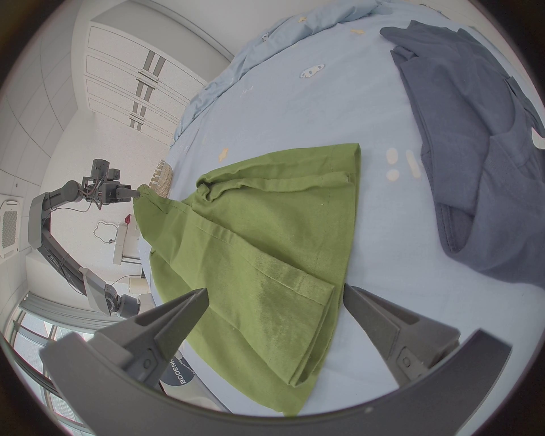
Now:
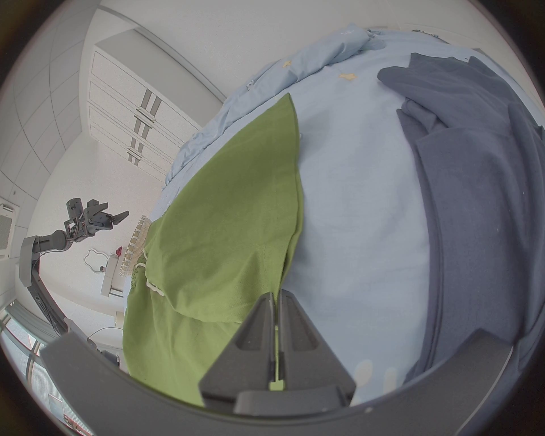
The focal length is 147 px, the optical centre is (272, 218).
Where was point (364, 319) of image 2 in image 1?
[380, 133]
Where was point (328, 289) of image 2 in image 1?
[355, 125]
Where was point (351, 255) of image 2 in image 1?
[365, 110]
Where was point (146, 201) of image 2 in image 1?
[152, 165]
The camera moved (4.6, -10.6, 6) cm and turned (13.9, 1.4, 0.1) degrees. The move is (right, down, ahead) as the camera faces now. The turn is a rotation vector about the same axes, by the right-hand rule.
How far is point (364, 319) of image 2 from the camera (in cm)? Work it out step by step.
In image 1: (380, 133)
Lens distortion: too large to triangulate
Depth ≈ 6.3 cm
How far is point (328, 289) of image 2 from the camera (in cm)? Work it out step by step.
In image 1: (355, 125)
Lens distortion: too large to triangulate
Depth ≈ 8.4 cm
